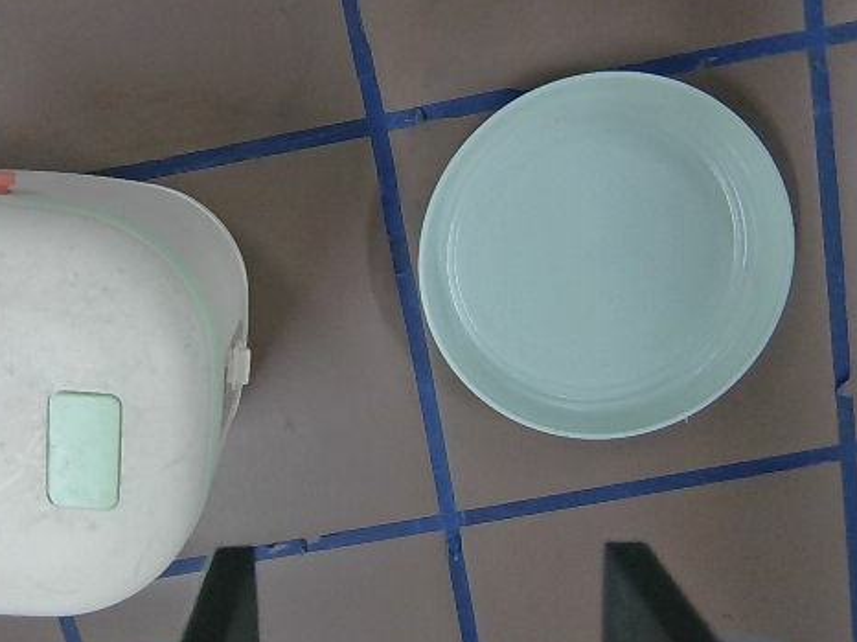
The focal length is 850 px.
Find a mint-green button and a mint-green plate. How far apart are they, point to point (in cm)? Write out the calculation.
Mint-green button: pixel (85, 418), depth ≈ 30.9 cm
Mint-green plate: pixel (607, 258), depth ≈ 47.5 cm
Gap in the image plane ≈ 24.4 cm
Depth gap = 47.5 - 30.9 = 16.6 cm
Straight-line distance = √(gap in the image plane² + depth gap²) = √(24.4² + 16.6²) = 29.5 cm
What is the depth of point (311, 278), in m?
0.487
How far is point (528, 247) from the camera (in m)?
0.473
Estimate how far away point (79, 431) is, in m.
0.309
